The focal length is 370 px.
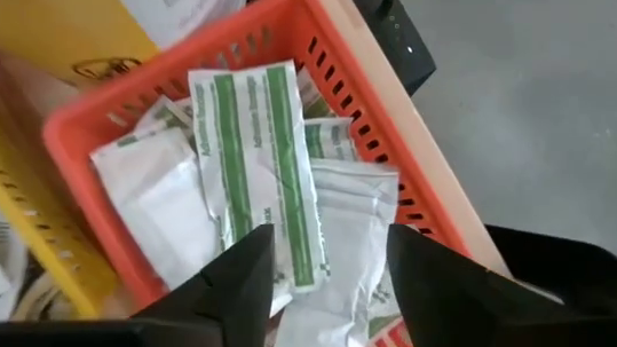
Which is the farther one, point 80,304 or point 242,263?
point 80,304

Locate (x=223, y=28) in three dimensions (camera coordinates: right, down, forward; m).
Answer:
(-0.032, -0.055, 0.139)

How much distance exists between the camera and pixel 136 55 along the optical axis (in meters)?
0.134

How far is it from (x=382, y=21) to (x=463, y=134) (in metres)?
0.641

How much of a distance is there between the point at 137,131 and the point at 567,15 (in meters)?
1.381

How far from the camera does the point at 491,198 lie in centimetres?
107.9

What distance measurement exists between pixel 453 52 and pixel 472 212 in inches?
40.56

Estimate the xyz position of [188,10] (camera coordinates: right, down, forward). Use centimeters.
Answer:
(-4.4, -5.9, 13.3)

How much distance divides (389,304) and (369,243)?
2.6 cm

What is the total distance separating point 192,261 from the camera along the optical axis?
0.133 metres

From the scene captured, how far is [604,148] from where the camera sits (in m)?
1.113

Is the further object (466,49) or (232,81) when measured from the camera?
(466,49)

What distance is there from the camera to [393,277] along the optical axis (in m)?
0.099

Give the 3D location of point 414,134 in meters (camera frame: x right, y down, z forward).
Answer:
(0.056, -0.020, 0.196)

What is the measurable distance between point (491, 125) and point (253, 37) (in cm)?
109.8

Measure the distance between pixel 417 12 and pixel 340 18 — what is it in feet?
3.354

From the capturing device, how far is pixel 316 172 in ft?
0.468

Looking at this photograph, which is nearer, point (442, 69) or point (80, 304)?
point (80, 304)

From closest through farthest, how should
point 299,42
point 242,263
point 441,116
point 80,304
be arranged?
point 242,263 < point 80,304 < point 299,42 < point 441,116

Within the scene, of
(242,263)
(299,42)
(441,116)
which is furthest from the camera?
(441,116)

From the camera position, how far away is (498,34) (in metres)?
1.107

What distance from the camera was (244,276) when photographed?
0.072m

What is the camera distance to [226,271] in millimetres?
73
